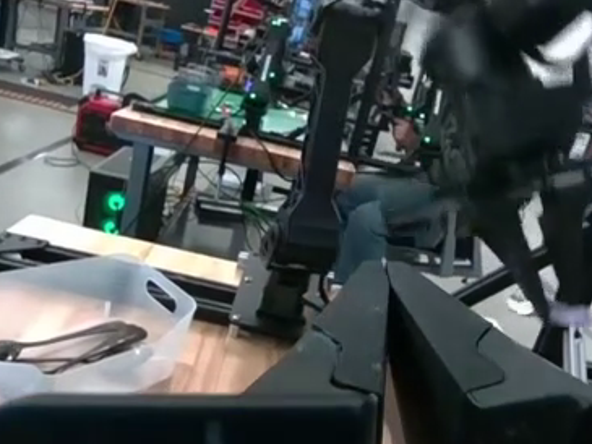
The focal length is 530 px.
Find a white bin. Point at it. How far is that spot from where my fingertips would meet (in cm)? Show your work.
Where the fingertips would meet: pixel (387, 287), depth ≈ 11.0 cm
White bin: pixel (106, 51), depth ≈ 454.9 cm
Forward = object depth - fingertip depth = 454.9 - 11.0 = 443.9 cm
Right of the fingertips ≈ -203.6 cm
Down from the fingertips ≈ -127.6 cm
Distance = √(forward² + right² + down²) = √(443.9² + (-203.6)² + (-127.6)²) = 504.8 cm
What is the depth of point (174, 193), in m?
2.532
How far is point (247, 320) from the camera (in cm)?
65.4
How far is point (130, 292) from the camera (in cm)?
61.2
